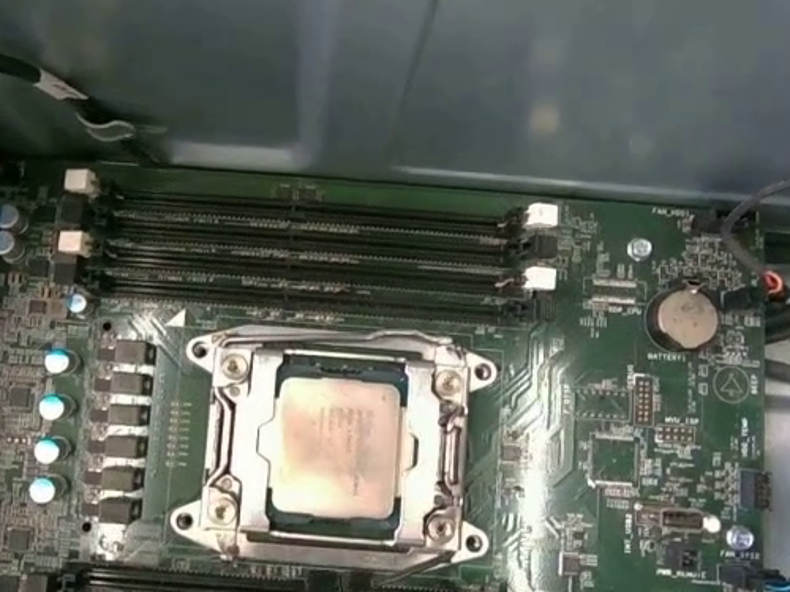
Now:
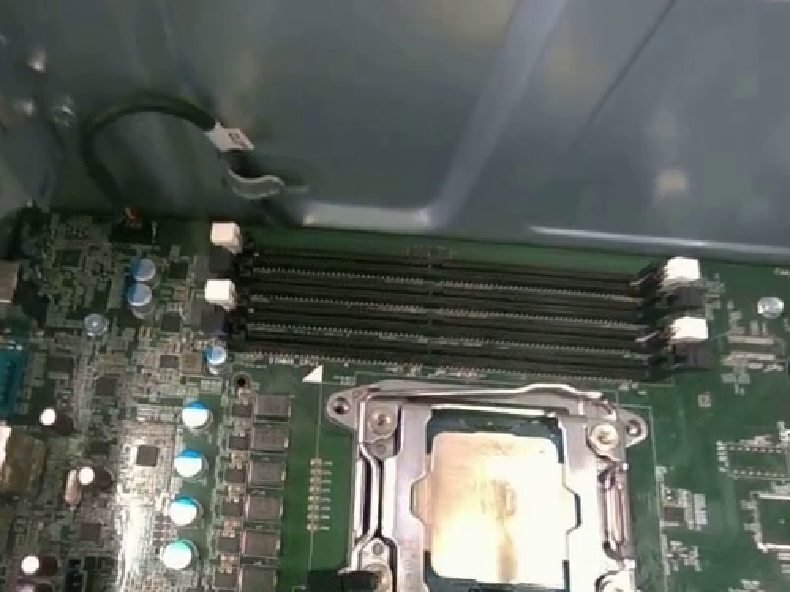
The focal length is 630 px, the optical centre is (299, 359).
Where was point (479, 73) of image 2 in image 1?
[284, 30]
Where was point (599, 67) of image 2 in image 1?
[401, 27]
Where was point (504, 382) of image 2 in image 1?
[361, 326]
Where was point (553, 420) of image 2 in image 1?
[403, 365]
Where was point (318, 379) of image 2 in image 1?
[180, 323]
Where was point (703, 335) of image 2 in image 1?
[551, 285]
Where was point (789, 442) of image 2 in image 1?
[634, 385]
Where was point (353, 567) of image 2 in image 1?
[203, 500]
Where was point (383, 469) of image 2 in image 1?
[234, 412]
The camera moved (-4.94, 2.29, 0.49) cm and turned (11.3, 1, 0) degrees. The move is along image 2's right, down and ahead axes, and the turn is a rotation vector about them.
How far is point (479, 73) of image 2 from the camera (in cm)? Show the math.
Same point in image 1: (284, 30)
Lens distortion: small
Without the rotation = (284, 30) rotated by (-11.3, -1, 0) degrees = (275, 175)
Parallax in x = 275 - 479 = -204 px
Pixels from centre = 275 - 299 = -24 px
Depth = (focal length * move right - pixels from centre * move ahead) / parallax = (630 * (-4.94) - (-24) * 0.49) / (-204) = (-3112.2 - (-11.76)) / (-204) = -3100.44 / (-204) = 15.2 cm
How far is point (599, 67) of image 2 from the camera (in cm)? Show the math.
Same point in image 1: (401, 27)
Lens distortion: small
Without the rotation = (401, 27) rotated by (-11.3, -1, 0) degrees = (382, 173)
Parallax in x = 382 - 599 = -217 px
Pixels from centre = 382 - 299 = 83 px
Depth = (focal length * move right - pixels from centre * move ahead) / parallax = (630 * (-4.94) - 83 * 0.49) / (-217) = (-3112.2 - 40.67) / (-217) = -3152.87 / (-217) = 14.5 cm
